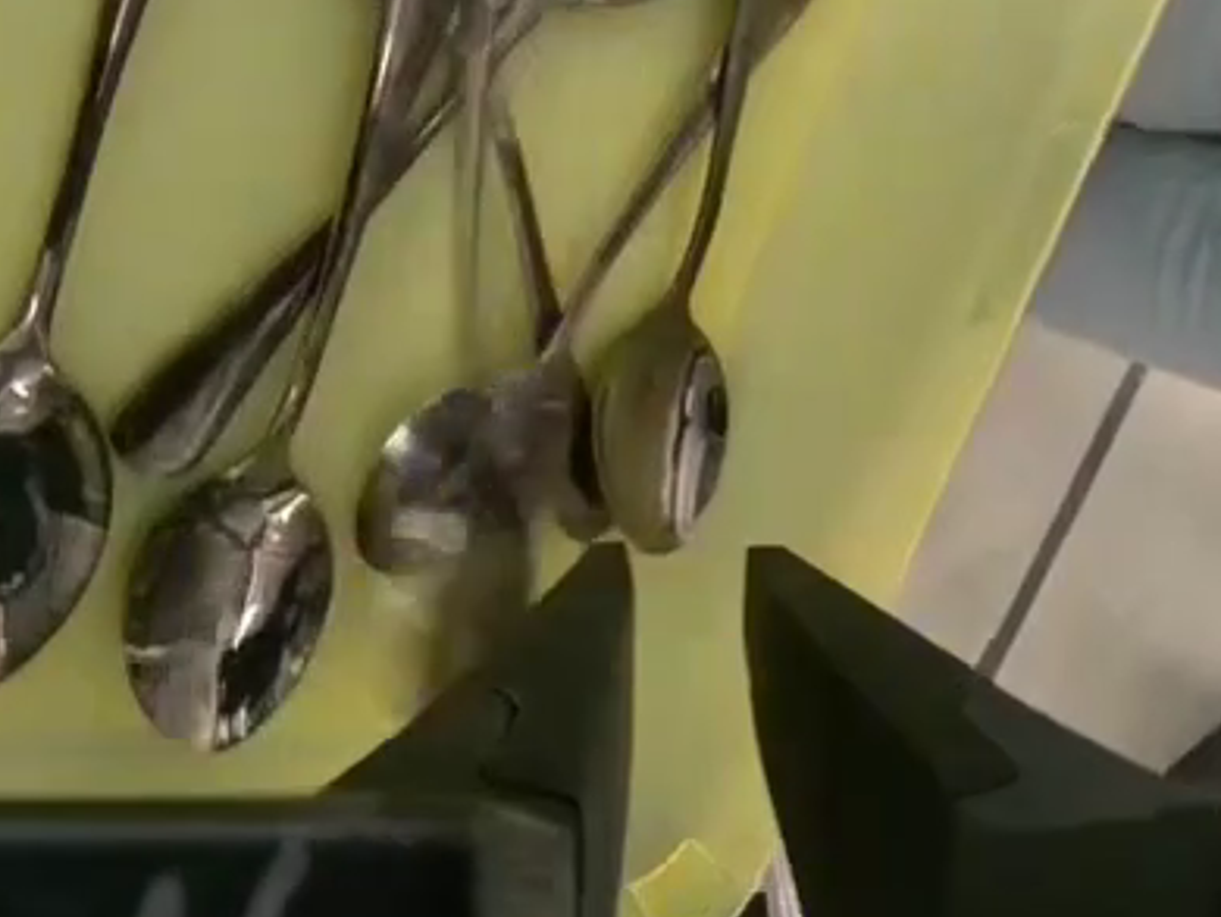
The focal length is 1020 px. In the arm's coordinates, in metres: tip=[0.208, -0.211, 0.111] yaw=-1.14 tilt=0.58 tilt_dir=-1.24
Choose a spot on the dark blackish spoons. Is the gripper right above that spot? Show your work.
Dark blackish spoons: pixel (220, 508)
Spot straight below the gripper: (331, 315)
Error right in the picture ≈ -0.027 m
Error up in the picture ≈ -0.033 m
Picture right, in the arm's axes = (cos(yaw), sin(yaw)) = (cos(-1.14), sin(-1.14)) = (0.418, -0.909)
Picture up, in the arm's axes = (-sin(yaw), cos(yaw)) = (0.909, 0.418)
Move = error right × picture right + error up × picture up = -0.027 × (0.418, -0.909) + (-0.033) × (0.909, 0.418) = (-0.041, 0.011) m
New position = tip + move = (0.208, -0.211) + (-0.041, 0.011) = (0.167, -0.200) m
Distance to move = √((-0.041)² + 0.011²) = 0.042 m
Lined up (within 0.02 m)? 0.042 ≥ 0.02, so no
